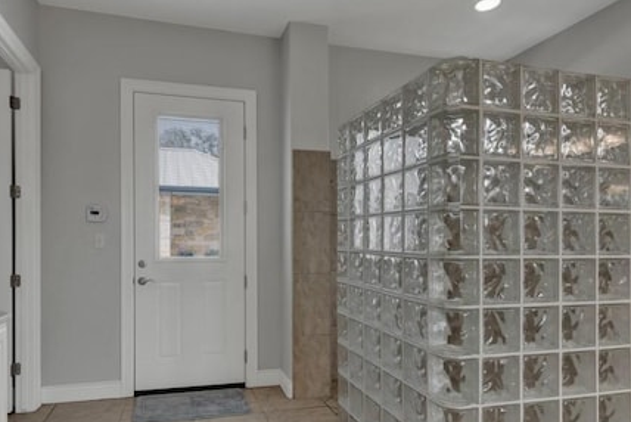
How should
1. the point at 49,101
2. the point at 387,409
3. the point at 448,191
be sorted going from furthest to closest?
the point at 49,101 > the point at 387,409 > the point at 448,191

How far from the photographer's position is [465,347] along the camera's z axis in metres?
1.69

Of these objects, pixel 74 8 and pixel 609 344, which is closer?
pixel 609 344

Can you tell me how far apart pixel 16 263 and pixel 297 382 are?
2.06 metres

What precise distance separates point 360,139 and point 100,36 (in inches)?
81.1

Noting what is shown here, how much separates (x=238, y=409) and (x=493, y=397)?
1825 mm

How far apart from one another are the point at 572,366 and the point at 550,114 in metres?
1.01

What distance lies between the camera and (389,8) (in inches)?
125

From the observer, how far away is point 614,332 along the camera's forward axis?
189 centimetres

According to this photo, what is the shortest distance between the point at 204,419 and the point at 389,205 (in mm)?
1837

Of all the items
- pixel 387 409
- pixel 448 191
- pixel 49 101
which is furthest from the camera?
pixel 49 101

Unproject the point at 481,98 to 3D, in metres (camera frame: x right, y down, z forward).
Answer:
(0.61, -0.42, 1.72)

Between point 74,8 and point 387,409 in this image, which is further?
point 74,8

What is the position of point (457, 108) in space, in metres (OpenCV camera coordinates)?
(0.52, -0.38, 1.70)

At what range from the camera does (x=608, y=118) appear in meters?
1.92

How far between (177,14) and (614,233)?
9.61ft

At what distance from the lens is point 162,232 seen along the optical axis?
320 centimetres

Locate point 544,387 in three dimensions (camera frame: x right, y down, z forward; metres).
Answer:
(0.90, 0.70, 1.79)

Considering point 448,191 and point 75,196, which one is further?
point 75,196

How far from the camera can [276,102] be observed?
3524 millimetres

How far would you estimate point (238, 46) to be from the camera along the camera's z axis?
3.44 metres

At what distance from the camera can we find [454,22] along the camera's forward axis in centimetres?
343

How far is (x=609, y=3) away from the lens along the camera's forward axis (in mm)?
3242
